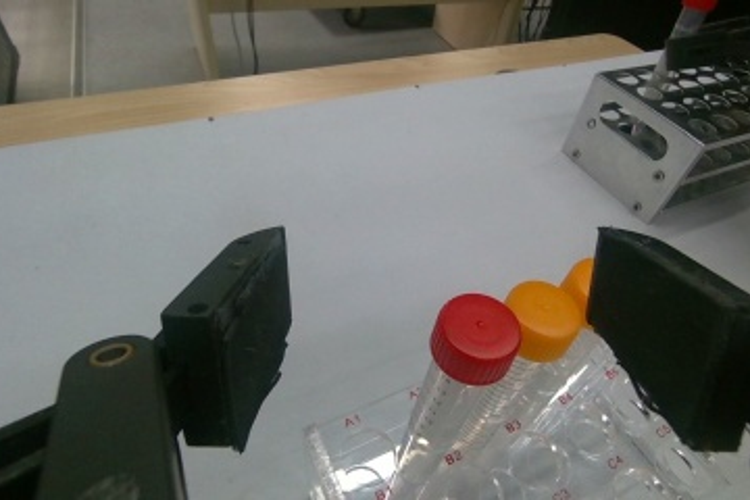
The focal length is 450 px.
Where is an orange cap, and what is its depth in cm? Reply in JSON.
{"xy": [544, 309], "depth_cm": 12.3}
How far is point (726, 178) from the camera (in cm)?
35.6
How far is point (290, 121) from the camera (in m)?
0.39
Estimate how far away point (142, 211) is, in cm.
29.6
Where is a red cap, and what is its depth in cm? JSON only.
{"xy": [476, 338], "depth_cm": 10.7}
